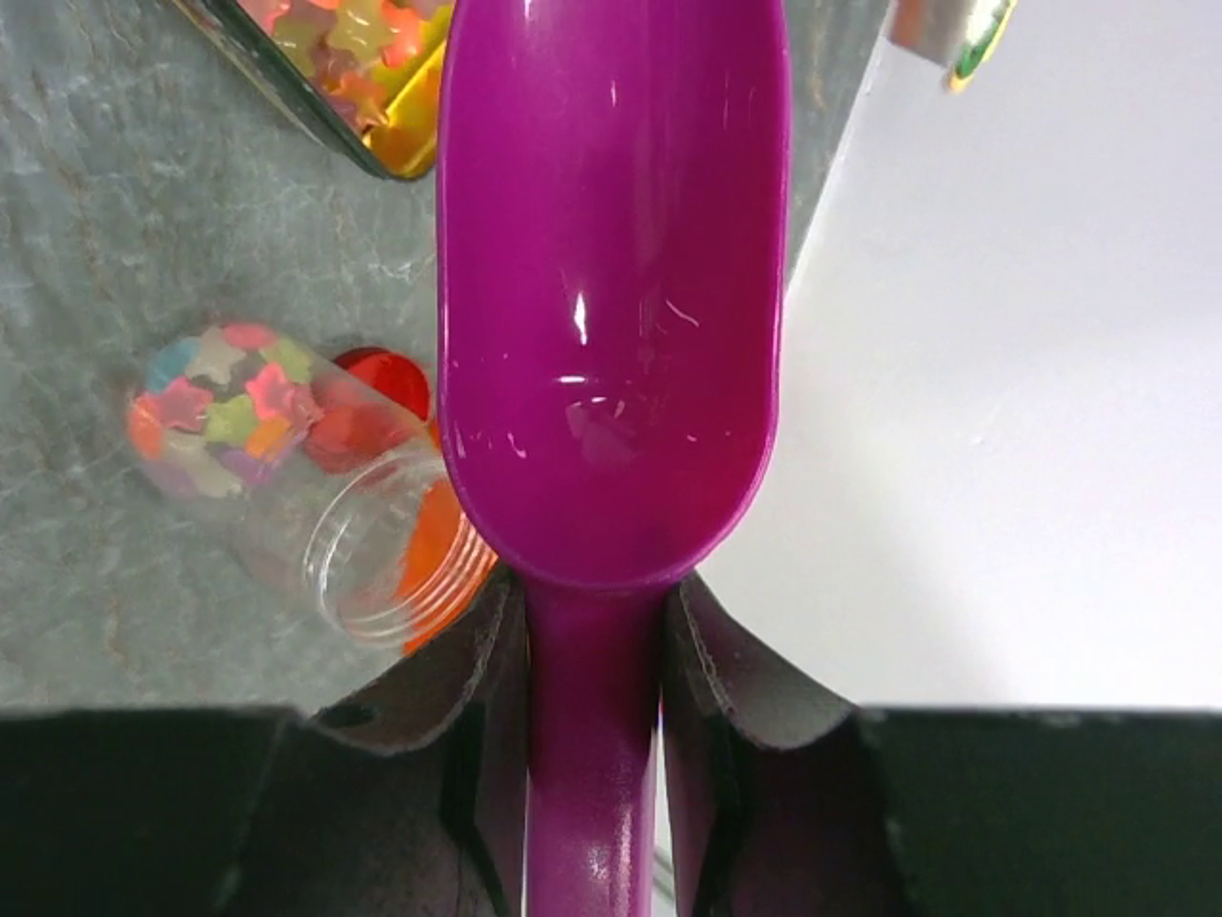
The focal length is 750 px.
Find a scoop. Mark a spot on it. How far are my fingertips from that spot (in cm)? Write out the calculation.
Where the fingertips would meet: at (598, 564), depth ~ 14.9 cm
Scoop: at (617, 128), depth ~ 12.6 cm
Ahead = object depth - fingertip depth = 12.6 - 14.9 = -2.3 cm
Right of the fingertips ~ 0.4 cm
Down from the fingertips ~ -7.7 cm
Distance = sqrt(ahead**2 + right**2 + down**2) = sqrt((-2.3)**2 + 0.4**2 + (-7.7)**2) = 8.0 cm
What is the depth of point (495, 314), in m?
0.13
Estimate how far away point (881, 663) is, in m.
0.69
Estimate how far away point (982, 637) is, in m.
0.63
